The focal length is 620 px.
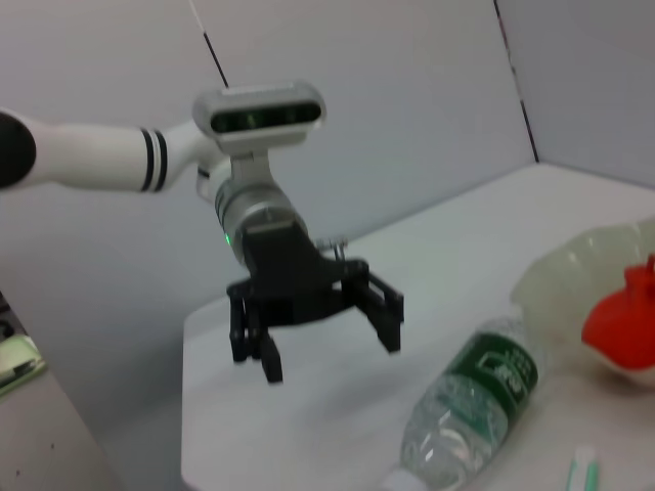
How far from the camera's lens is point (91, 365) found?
0.920 m

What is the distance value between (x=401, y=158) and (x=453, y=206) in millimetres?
107

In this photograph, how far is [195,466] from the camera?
561 mm

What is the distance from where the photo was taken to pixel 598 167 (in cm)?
83.8

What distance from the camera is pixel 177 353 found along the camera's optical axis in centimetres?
94.5

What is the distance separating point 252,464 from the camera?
0.534 metres

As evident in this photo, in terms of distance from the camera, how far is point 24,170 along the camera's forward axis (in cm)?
45.6

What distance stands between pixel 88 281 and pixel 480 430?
2.134ft

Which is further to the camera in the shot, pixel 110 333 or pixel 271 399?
pixel 110 333

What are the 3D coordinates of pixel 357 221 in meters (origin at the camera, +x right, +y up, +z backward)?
(0.036, 0.039, -0.955)

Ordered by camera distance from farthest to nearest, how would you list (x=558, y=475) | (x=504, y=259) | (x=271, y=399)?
(x=504, y=259) → (x=271, y=399) → (x=558, y=475)

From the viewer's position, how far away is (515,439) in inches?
17.66

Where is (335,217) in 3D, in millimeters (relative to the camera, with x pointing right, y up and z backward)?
(1, 45, -945)

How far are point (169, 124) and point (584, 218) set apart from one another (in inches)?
21.76

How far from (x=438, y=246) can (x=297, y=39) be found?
34.4cm

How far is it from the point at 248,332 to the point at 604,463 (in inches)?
9.72

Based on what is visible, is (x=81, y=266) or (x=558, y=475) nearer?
(x=558, y=475)

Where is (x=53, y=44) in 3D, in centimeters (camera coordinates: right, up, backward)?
(-35.6, 25.7, -79.5)

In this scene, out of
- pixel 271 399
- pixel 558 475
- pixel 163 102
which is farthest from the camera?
pixel 163 102

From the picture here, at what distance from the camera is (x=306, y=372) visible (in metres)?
0.643

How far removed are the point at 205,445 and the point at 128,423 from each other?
42.9cm

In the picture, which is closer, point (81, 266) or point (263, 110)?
point (263, 110)

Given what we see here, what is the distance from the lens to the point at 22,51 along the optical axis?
2.589 feet
